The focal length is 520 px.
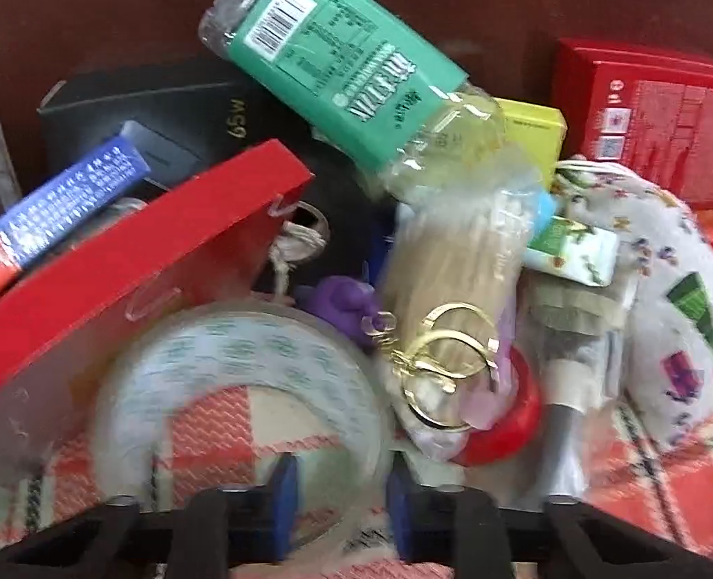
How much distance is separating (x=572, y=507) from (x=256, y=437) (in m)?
0.128

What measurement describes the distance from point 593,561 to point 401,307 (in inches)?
4.25

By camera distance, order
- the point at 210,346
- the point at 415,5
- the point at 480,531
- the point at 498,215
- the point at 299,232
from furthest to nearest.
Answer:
the point at 415,5 → the point at 299,232 → the point at 210,346 → the point at 498,215 → the point at 480,531

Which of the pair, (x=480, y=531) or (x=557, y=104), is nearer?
(x=480, y=531)

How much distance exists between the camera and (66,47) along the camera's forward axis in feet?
0.661

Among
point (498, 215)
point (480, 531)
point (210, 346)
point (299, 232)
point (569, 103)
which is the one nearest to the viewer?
point (480, 531)

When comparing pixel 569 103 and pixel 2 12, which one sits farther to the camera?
pixel 569 103

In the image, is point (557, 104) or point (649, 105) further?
point (557, 104)

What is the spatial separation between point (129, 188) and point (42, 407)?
0.085 meters

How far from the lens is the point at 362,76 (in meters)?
0.173

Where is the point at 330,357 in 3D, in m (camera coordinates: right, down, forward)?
(-0.009, 0.022, 0.169)

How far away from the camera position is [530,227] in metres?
0.161

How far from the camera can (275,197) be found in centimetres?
15.4

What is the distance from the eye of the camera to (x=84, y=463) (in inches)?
6.74

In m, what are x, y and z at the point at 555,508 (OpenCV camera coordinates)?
(0.039, 0.041, 0.088)

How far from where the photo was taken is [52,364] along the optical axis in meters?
0.116

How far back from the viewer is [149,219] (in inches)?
5.19

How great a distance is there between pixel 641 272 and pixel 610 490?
0.321 ft

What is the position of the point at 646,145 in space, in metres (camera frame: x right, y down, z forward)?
(0.165, -0.086, 0.256)

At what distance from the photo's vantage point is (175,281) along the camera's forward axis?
143 millimetres

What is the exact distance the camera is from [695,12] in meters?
0.237

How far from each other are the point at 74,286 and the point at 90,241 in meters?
0.013
